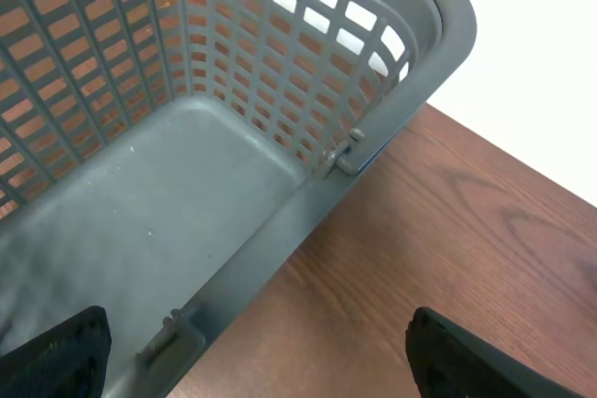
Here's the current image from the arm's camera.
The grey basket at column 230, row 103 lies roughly 39 cm from the fingertips.
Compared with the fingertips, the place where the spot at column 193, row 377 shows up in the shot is lower.
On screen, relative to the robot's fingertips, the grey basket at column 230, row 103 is higher.
